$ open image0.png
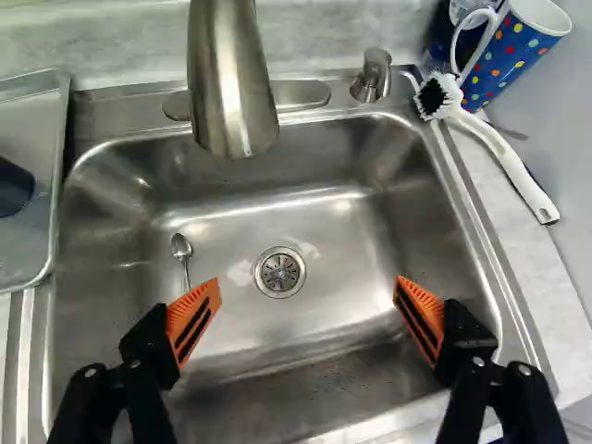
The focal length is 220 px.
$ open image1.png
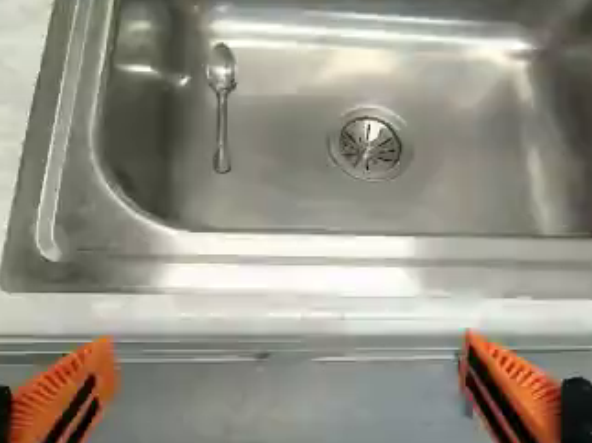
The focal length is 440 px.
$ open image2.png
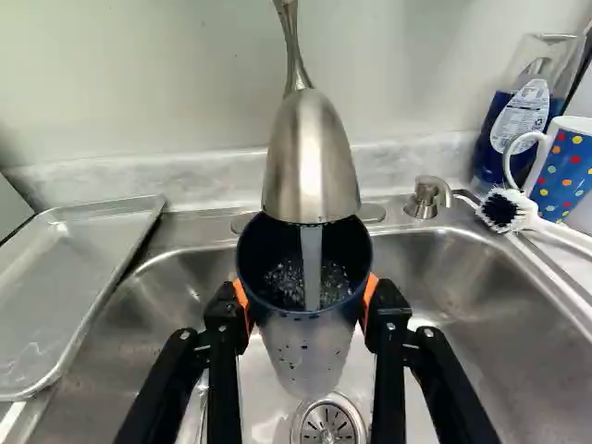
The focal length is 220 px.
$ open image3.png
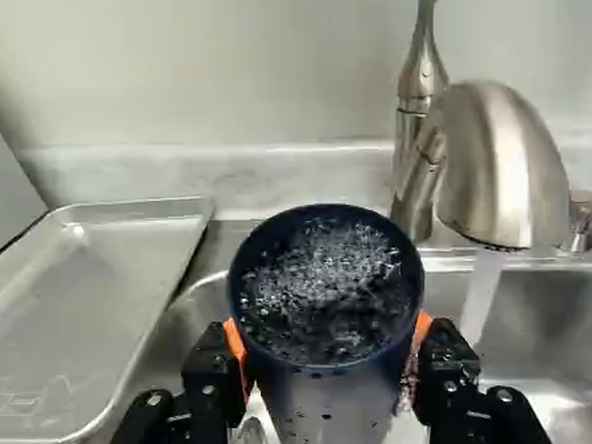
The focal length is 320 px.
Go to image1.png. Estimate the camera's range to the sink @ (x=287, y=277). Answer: It's roughly 29.1 cm from the lens.
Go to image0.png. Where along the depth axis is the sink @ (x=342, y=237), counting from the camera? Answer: 52.0 cm from the camera.
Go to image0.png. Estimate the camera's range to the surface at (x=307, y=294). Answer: That's 47.7 cm.
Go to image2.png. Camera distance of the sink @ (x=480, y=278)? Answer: It's about 34.8 cm away.
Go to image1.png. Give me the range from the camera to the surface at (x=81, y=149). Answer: The surface at (x=81, y=149) sits about 30.6 cm away.
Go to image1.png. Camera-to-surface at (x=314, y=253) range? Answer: Depth: 29.8 cm.
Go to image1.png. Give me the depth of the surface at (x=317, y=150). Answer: It's roughly 55.9 cm from the lens.
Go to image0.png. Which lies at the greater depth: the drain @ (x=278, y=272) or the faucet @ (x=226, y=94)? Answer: Probably the drain.
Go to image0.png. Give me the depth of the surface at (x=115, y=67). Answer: The depth is 33.1 cm.
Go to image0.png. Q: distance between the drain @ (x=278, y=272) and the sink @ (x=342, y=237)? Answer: Approximately 16.7 cm.
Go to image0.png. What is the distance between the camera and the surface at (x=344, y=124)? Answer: It's roughly 38.1 cm from the lens.
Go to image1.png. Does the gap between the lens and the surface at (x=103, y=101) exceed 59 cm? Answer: no
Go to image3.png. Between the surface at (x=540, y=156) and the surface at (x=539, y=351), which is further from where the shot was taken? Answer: That's the surface at (x=539, y=351).
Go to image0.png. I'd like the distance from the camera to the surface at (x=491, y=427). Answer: Estimated at 24.7 cm.
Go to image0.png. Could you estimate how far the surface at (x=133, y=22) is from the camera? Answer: It's roughly 29.0 cm from the lens.
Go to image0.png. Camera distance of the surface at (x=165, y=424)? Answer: It's 8.2 cm away.
